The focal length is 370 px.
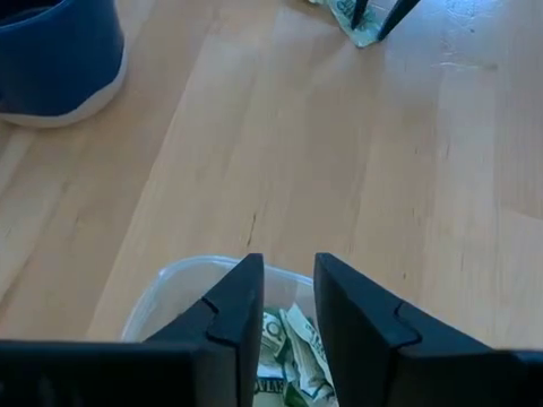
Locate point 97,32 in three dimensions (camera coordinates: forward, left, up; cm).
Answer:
(20.0, 9.9, 9.7)

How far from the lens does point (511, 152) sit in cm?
29.7

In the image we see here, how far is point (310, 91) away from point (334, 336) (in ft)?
0.774

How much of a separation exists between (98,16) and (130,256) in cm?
13.8

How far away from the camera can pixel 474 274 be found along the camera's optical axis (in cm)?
25.5

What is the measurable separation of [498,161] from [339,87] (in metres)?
0.133

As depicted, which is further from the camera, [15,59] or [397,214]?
[397,214]

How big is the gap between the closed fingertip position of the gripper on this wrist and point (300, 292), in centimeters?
10.4

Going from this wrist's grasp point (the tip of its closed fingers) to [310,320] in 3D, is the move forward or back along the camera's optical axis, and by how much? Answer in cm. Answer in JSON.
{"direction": "forward", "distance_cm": 9.0}

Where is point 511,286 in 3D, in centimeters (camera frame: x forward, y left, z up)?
(25.6, -16.1, -5.6)

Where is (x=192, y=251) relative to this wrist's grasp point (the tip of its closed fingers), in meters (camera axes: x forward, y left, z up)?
(0.115, 0.051, -0.010)

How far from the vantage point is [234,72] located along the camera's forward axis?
0.916 ft

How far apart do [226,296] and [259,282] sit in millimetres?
13

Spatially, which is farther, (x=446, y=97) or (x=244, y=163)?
(x=446, y=97)

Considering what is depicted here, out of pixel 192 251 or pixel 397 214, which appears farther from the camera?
pixel 397 214

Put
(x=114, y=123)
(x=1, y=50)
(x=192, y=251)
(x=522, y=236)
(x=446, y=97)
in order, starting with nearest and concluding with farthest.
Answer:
(x=1, y=50)
(x=192, y=251)
(x=114, y=123)
(x=522, y=236)
(x=446, y=97)

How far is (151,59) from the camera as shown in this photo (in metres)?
0.270

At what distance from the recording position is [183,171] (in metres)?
0.243

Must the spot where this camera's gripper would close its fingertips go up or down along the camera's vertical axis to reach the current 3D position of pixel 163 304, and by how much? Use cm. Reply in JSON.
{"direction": "down", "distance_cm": 3.9}

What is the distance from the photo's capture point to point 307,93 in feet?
0.931

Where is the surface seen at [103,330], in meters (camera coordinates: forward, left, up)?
(0.198, 0.095, -0.072)

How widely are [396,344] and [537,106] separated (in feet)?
1.127

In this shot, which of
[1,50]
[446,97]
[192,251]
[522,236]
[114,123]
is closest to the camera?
[1,50]

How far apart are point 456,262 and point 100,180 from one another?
0.797 feet

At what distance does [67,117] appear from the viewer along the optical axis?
22.4 centimetres

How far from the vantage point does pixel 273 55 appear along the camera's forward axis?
29.1cm

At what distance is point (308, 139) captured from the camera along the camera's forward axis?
0.269m
